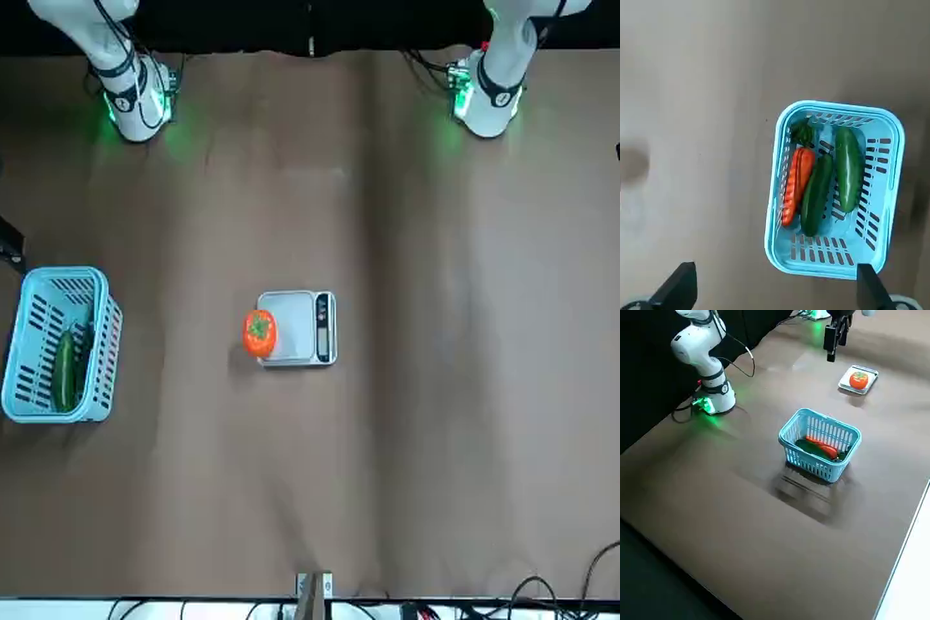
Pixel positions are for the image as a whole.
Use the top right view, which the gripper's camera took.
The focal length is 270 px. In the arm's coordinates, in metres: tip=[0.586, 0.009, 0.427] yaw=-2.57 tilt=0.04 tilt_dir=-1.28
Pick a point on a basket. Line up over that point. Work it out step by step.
Basket: at (835, 187)
Where the gripper would land: (788, 181)
Error right in the image ≈ 0.100 m
Error up in the image ≈ -0.015 m
Image right, in the arm's axes = (cos(yaw), sin(yaw)) = (cos(-2.57), sin(-2.57)) = (-0.841, -0.541)
Image up, in the arm's axes = (-sin(yaw), cos(yaw)) = (0.541, -0.841)
Move = error right · image right + error up · image up = 0.100 · (-0.841, -0.541) + (-0.015) · (0.541, -0.841) = (-0.092, -0.041) m
Goal = tip + move = (0.586, 0.009) + (-0.092, -0.041) = (0.494, -0.032) m
Length of the move = √((-0.092)² + (-0.041)²) = 0.101 m
Lined up before moving (within 0.02 m)? 0.101 ≥ 0.02, so no
